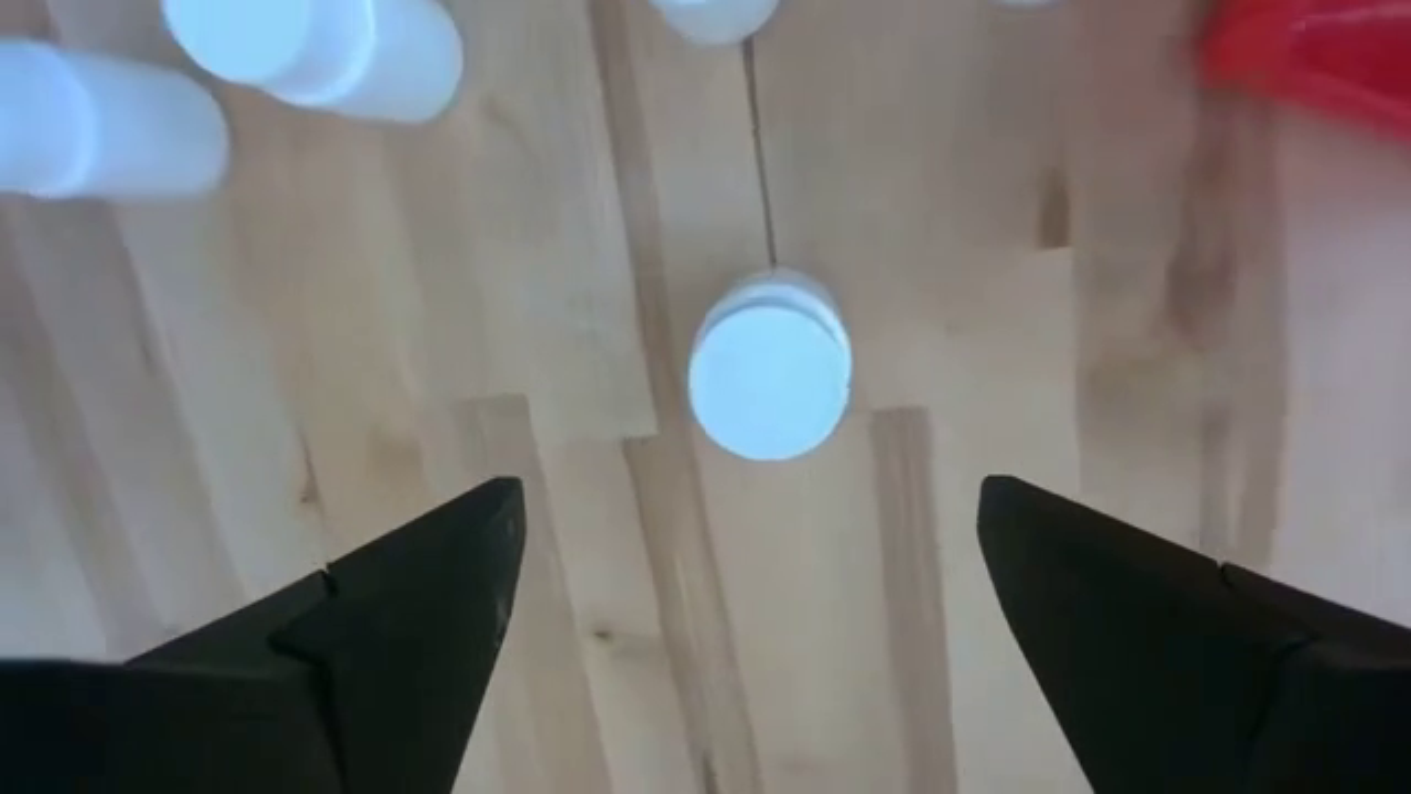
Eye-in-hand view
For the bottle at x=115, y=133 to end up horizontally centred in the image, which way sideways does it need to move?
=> Right
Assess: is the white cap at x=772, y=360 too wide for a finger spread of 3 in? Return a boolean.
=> False
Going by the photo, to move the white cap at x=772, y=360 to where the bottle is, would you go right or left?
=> Left
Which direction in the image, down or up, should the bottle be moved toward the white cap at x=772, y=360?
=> Down
